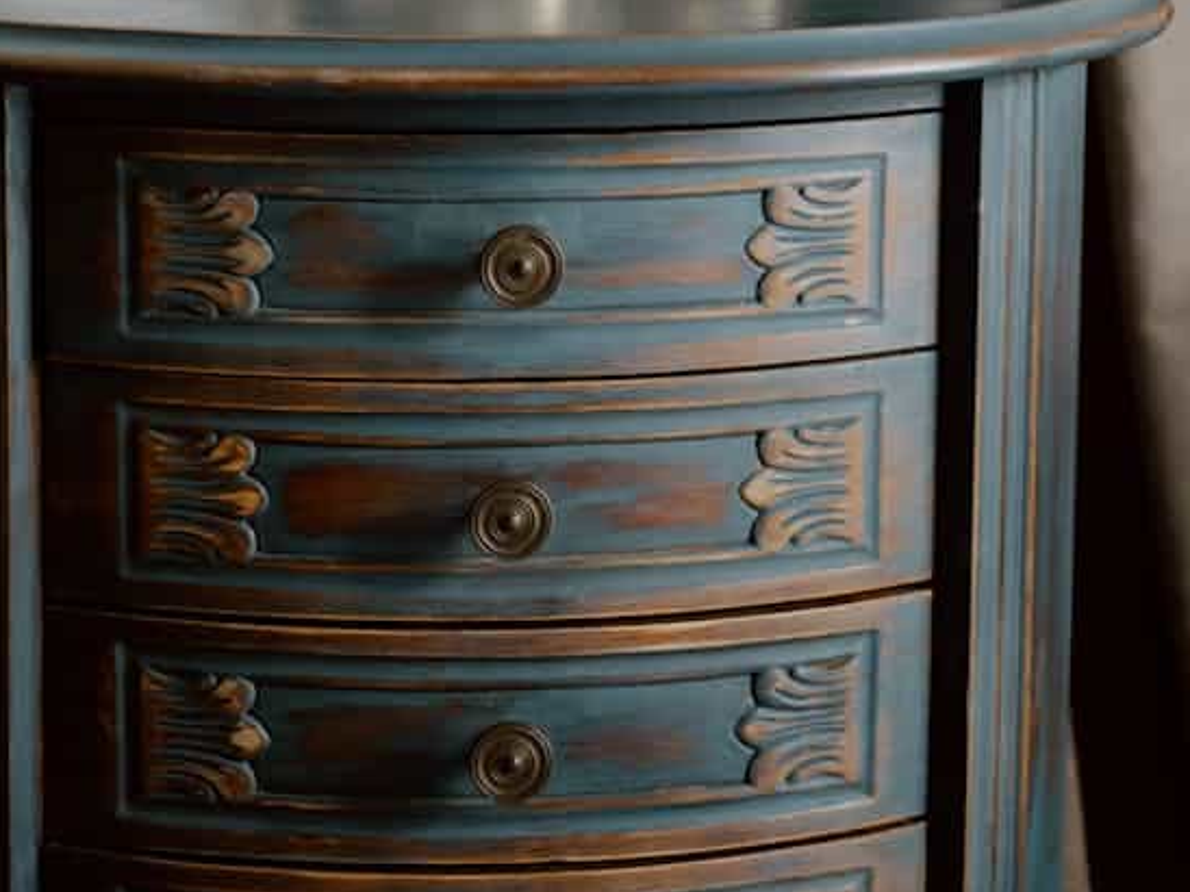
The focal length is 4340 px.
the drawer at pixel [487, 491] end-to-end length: 1 foot
